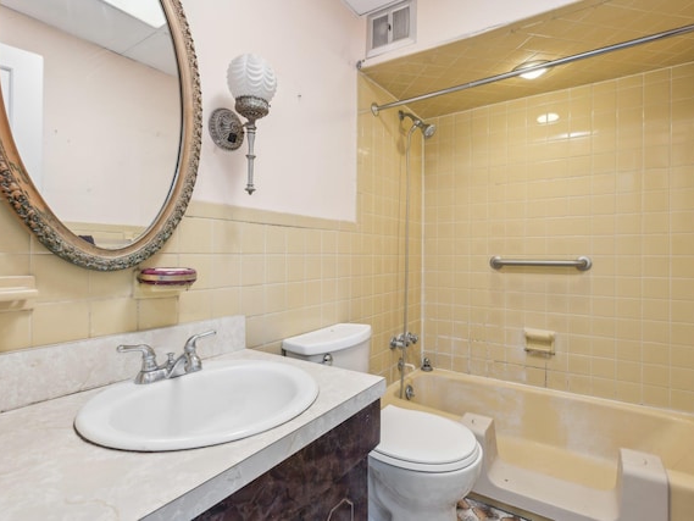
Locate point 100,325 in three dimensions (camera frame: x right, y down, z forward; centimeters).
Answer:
(-60, 16, 89)

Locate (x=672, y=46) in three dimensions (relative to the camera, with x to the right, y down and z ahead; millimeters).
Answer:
(1449, -949, 1542)

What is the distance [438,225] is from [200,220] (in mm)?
1667

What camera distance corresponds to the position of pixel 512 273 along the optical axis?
212cm

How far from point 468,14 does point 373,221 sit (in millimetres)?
1011

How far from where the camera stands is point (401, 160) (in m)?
2.22

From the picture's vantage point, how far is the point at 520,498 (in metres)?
1.46

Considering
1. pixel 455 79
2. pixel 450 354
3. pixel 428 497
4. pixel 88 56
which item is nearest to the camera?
pixel 88 56

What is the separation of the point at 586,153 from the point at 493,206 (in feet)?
1.80

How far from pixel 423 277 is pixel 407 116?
105 cm

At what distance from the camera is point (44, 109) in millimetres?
795

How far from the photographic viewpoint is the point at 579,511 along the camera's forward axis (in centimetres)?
137

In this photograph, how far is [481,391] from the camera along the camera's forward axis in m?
2.09

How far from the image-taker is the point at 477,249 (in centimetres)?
224

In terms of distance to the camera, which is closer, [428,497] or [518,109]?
[428,497]

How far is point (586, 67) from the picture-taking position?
5.69 ft

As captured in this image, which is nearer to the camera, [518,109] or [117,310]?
[117,310]

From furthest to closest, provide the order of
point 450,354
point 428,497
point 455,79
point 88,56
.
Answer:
point 450,354 > point 455,79 > point 428,497 > point 88,56

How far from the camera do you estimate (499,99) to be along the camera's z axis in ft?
6.95

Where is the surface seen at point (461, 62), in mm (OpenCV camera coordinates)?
(556, -953, 1711)

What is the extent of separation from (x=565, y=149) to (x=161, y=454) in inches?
88.9

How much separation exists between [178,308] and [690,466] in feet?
7.09

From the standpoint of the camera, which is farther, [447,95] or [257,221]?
[447,95]
